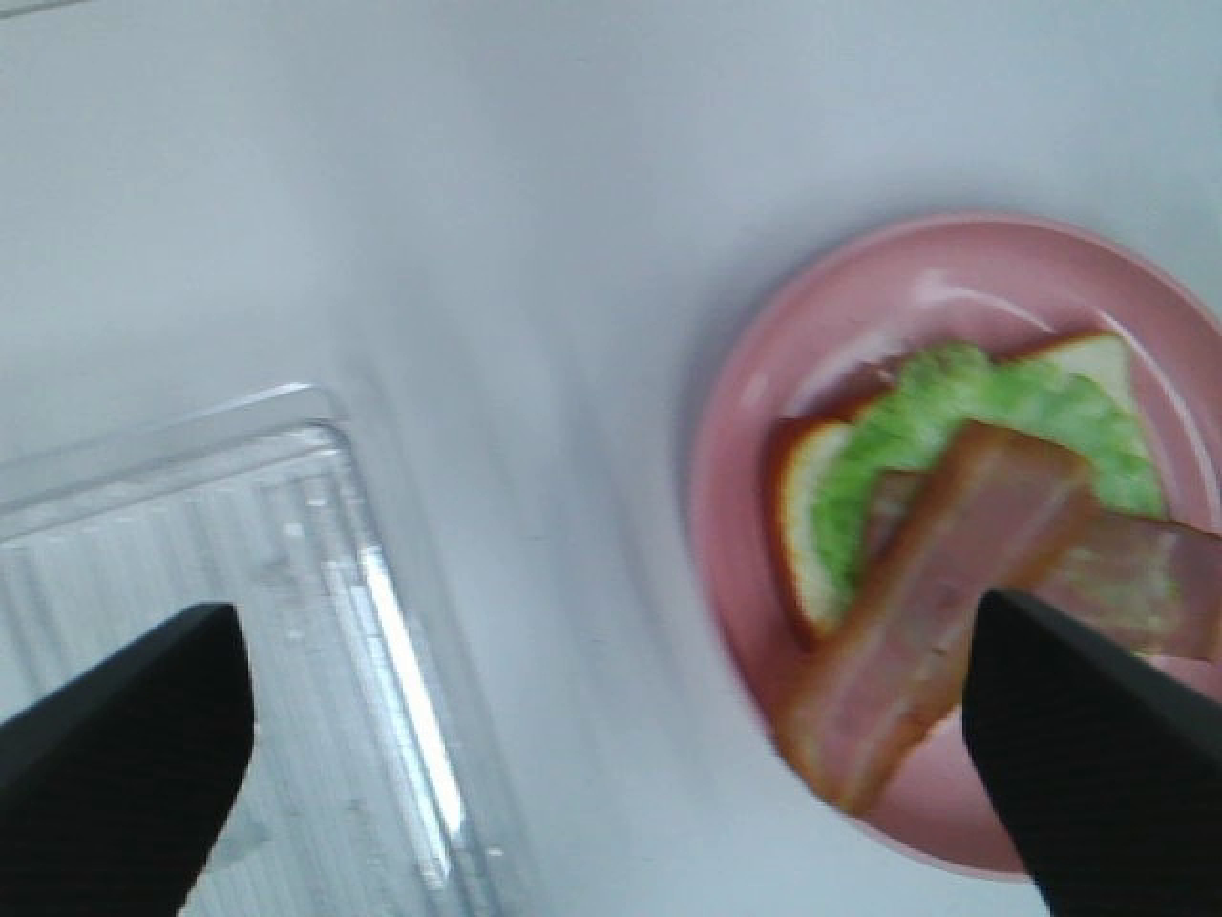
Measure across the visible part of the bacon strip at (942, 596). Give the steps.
Actual size ≈ 13.0 cm
Endpoints: (814, 789), (1045, 443)
Apparent size = sqrt((1045 - 814)^2 + (789 - 443)^2) = 416 px
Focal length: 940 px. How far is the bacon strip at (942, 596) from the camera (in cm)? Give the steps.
Depth = focal length * actual size / apparent size = 940 * 13.0 / 416 = 29.4 cm
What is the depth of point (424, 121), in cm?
31.6
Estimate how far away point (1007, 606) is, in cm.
11.2
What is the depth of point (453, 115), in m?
0.317
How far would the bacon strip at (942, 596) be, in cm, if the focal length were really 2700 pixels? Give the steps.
Depth = focal length * actual size / apparent size = 2700 * 13.0 / 416 = 84.4 cm
